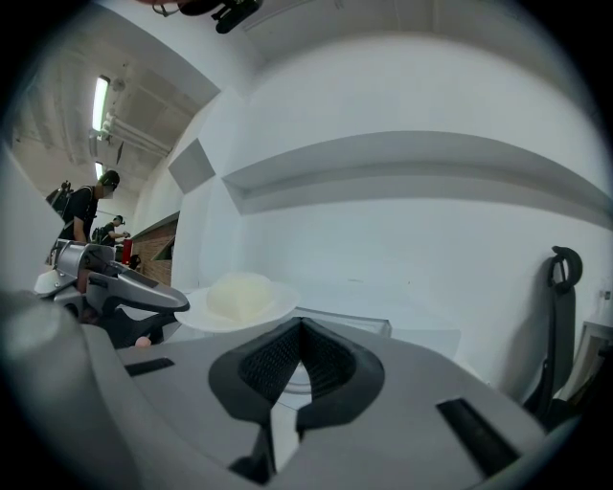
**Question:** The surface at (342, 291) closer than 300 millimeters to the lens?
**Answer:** No.

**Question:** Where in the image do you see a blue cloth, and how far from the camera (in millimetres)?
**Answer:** There isn't a blue cloth in this view.

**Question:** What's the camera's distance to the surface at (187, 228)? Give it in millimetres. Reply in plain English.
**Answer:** Close to 629 millimeters.

